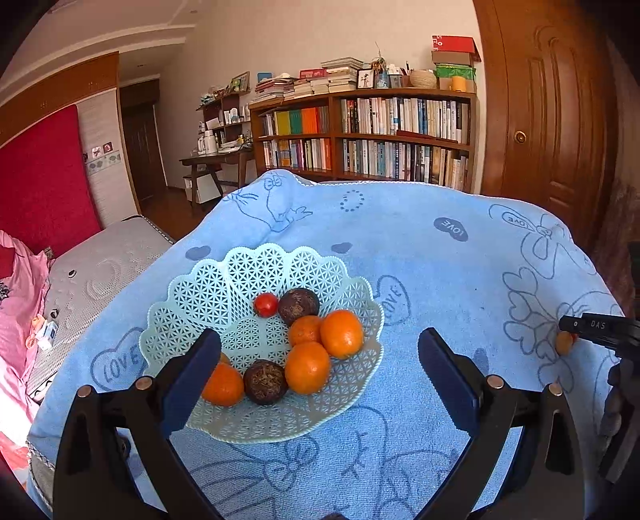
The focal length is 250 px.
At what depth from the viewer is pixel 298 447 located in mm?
147

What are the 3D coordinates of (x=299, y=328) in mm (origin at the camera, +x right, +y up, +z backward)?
(-16, -58, -212)

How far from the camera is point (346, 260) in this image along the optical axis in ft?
1.11

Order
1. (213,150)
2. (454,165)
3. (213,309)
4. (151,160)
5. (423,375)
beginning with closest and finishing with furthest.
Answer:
(423,375) → (213,309) → (454,165) → (213,150) → (151,160)

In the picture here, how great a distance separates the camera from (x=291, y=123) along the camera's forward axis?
160.2cm

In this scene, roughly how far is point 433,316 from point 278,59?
2.21 m

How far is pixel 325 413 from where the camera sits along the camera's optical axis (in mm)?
141

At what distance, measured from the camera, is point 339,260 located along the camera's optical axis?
10.04 inches

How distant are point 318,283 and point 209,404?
0.17 m

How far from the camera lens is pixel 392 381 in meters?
0.19

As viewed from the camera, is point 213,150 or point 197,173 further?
point 197,173

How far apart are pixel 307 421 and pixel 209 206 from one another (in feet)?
10.29

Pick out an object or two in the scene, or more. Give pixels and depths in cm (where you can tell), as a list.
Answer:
- wooden door [552,112]
- bookshelf [360,132]: 129.4 cm
- pale blue lattice basket [240,280]: 27.8 cm
- blue towel [440,280]: 29.3 cm
- small red tomato [266,304]: 25.3 cm

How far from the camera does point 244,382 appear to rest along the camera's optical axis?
7.11 inches

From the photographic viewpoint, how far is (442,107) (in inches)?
36.28

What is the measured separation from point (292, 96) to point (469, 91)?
43.49 inches

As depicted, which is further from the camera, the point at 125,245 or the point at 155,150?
the point at 155,150

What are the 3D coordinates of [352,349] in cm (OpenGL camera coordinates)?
(2.7, -6.8, -18.4)
